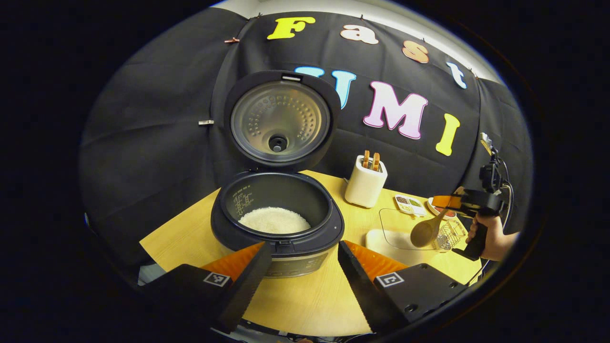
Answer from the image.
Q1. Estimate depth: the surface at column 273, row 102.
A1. It's 256 mm away.

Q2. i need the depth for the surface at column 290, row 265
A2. About 183 mm from the camera.

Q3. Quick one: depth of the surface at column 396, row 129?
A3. 671 mm or so.

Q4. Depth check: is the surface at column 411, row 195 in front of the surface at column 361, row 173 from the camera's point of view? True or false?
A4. false

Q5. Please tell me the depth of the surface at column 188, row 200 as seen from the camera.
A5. 732 mm from the camera.

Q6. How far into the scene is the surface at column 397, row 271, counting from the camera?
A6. About 63 mm.

